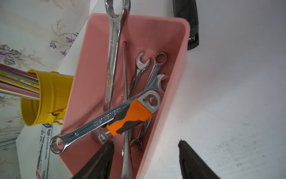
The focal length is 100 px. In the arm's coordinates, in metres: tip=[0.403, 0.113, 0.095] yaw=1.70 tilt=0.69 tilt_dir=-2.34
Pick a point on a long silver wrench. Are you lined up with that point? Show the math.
Long silver wrench: at (113, 46)
Going straight down, the gripper lands at: (167, 123)
Error right in the picture ≈ -0.059 m
Error up in the picture ≈ 0.111 m
Picture right, in the arm's axes = (cos(yaw), sin(yaw)) = (cos(1.70), sin(1.70)) = (-0.129, 0.992)
Picture up, in the arm's axes = (-sin(yaw), cos(yaw)) = (-0.992, -0.129)
Move = error right × picture right + error up × picture up = -0.059 × (-0.129, 0.992) + 0.111 × (-0.992, -0.129) = (-0.103, -0.073) m
Goal = tip + move = (0.403, 0.113) + (-0.103, -0.073) = (0.300, 0.040) m
Distance to move = √((-0.103)² + (-0.073)²) = 0.126 m
Lined up (within 0.02 m)? 0.126 ≥ 0.02, so no
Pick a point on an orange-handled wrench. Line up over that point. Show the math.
Orange-handled wrench: at (131, 114)
Going straight down, the gripper lands at: (167, 123)
Error right in the picture ≈ -0.029 m
Error up in the picture ≈ 0.022 m
Picture right, in the arm's axes = (cos(yaw), sin(yaw)) = (cos(1.70), sin(1.70)) = (-0.129, 0.992)
Picture up, in the arm's axes = (-sin(yaw), cos(yaw)) = (-0.992, -0.129)
Move = error right × picture right + error up × picture up = -0.029 × (-0.129, 0.992) + 0.022 × (-0.992, -0.129) = (-0.018, -0.032) m
Goal = tip + move = (0.403, 0.113) + (-0.018, -0.032) = (0.385, 0.081) m
Distance to move = √((-0.018)² + (-0.032)²) = 0.037 m
Lined up already (within 0.02 m)? 0.037 ≥ 0.02, so no
